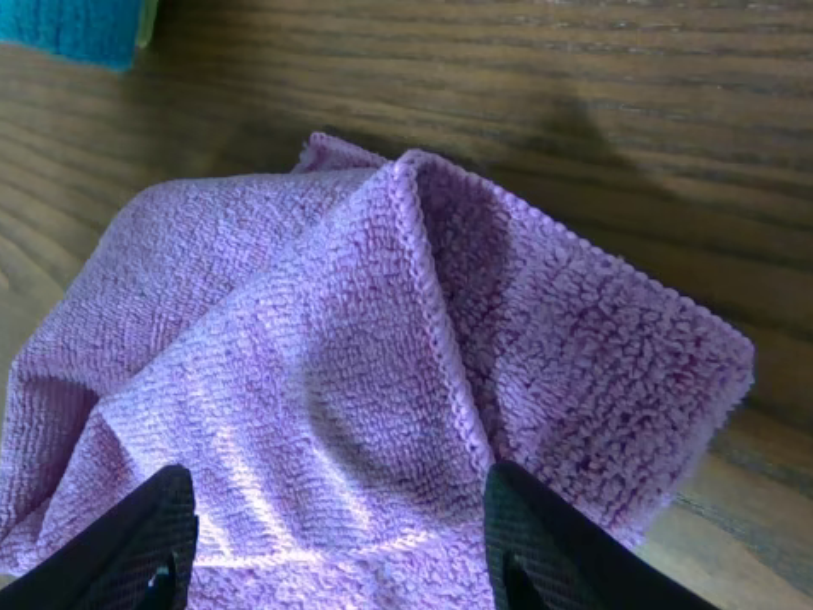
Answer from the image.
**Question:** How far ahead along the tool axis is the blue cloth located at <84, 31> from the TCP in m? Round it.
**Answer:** Still 0.13 m.

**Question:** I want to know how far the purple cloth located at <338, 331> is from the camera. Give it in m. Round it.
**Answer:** It's roughly 0.11 m from the lens.

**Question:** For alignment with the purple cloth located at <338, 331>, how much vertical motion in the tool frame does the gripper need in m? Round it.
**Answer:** About 0.02 m up.

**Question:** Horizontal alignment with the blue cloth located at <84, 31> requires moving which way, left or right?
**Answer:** Pretty sure it's left.

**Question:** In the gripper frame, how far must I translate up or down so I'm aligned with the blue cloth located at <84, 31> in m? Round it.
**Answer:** Around 0.08 m up, I think.

